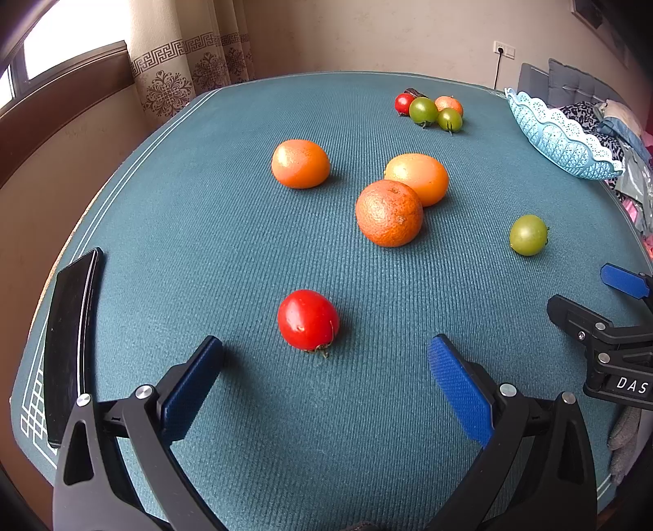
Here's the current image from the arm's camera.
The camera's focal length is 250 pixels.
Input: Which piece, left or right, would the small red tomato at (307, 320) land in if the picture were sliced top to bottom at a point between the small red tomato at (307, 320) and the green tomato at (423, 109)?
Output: left
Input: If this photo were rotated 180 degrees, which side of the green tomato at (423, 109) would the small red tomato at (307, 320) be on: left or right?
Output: right
